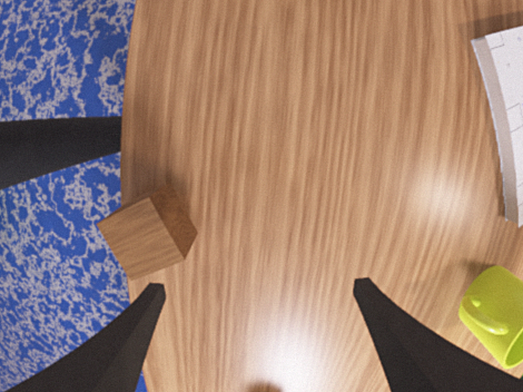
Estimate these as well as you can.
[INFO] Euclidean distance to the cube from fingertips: 7.6 centimeters
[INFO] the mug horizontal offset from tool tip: right 21.5 centimeters
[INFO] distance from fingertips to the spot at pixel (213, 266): 9.6 centimeters
